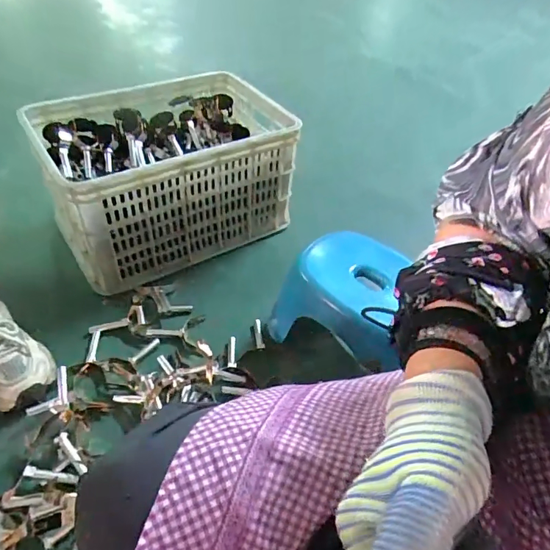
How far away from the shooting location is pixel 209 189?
1.003 m

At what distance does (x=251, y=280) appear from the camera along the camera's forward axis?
3.913 ft

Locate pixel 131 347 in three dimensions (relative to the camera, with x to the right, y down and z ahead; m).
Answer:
(-0.295, 0.150, 0.909)

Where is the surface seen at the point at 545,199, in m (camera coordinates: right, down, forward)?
(0.177, -0.049, 0.288)

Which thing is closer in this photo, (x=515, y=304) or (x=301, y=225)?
(x=515, y=304)

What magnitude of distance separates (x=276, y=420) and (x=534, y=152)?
0.259 meters

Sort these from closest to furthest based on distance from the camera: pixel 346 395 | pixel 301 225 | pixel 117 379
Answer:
pixel 346 395 → pixel 117 379 → pixel 301 225

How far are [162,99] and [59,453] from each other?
2.977 ft

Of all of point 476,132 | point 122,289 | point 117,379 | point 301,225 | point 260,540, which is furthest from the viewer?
point 476,132

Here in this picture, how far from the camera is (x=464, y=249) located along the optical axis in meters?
0.321

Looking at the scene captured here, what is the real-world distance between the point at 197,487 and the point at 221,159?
0.782 meters

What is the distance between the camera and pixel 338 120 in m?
1.221

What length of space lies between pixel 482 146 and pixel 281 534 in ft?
1.074

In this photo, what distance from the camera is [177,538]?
27.4 cm

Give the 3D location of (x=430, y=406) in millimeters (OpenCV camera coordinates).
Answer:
(84, 72, 239)

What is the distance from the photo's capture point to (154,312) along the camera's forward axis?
963 mm

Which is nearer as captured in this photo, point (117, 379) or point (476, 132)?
point (117, 379)

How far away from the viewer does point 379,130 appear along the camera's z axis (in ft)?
4.521

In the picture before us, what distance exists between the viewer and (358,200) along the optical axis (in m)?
1.380

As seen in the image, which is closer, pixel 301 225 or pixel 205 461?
pixel 205 461

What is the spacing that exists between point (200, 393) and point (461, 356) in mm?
631

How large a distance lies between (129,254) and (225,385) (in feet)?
1.209

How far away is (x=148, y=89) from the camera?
1.171 metres
